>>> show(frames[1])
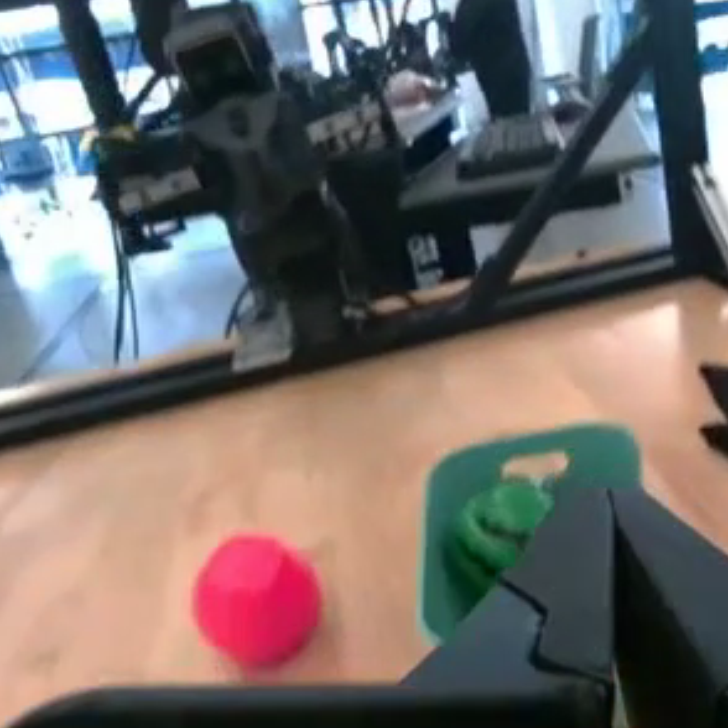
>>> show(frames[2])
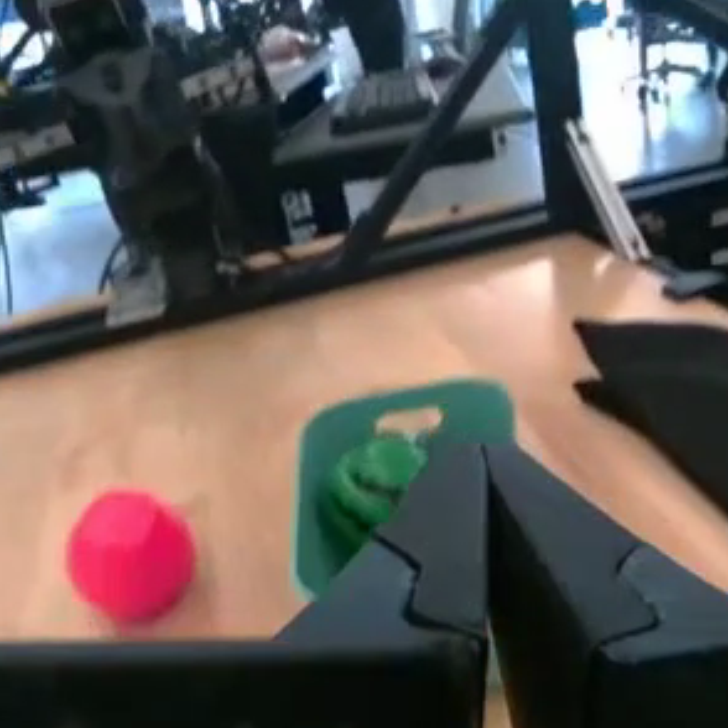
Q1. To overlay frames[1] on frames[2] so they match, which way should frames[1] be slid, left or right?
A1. left

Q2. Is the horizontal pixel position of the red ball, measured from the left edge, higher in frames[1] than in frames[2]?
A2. yes

